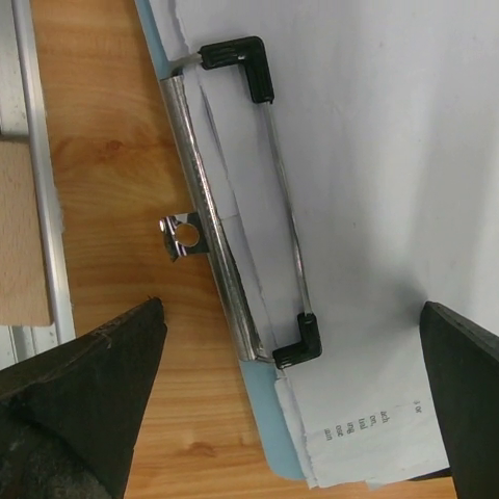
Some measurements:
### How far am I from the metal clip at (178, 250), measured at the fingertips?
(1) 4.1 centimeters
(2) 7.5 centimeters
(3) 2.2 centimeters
1

